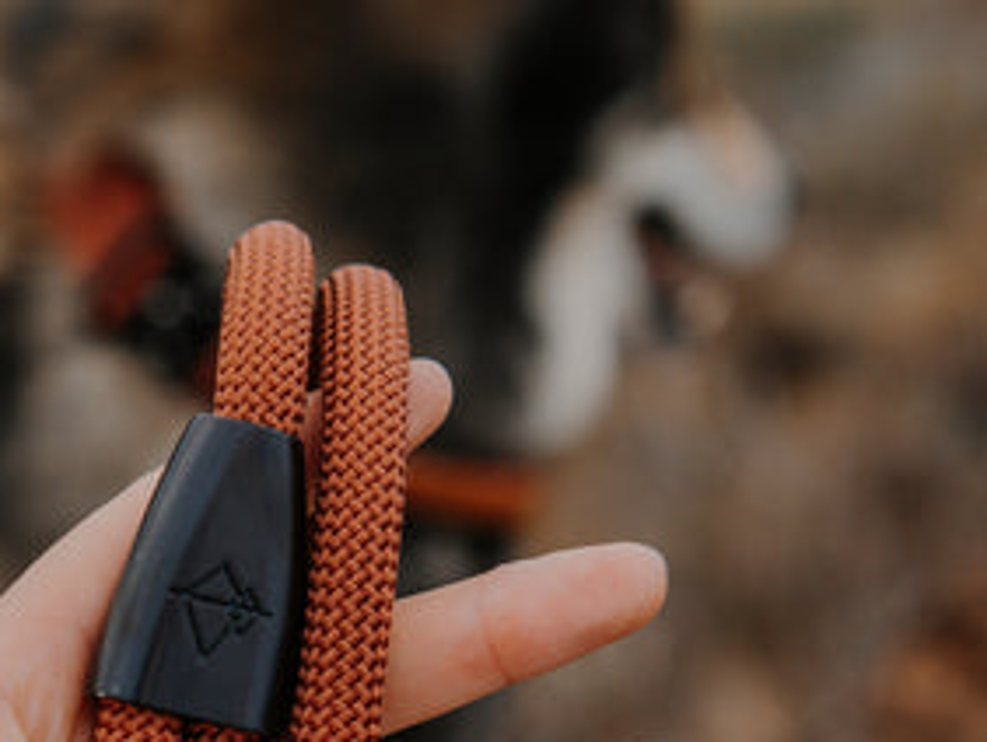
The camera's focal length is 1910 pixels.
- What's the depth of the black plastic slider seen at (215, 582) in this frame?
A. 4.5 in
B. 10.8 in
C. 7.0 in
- B
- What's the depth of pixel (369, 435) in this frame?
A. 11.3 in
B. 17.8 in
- A
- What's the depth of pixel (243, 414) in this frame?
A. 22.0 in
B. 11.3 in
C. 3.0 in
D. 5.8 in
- B
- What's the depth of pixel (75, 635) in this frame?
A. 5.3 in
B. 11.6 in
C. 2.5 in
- B
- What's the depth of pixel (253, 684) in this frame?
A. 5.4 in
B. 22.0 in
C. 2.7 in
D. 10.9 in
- D
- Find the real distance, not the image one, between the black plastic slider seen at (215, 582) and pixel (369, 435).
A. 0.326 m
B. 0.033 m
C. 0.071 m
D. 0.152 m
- B
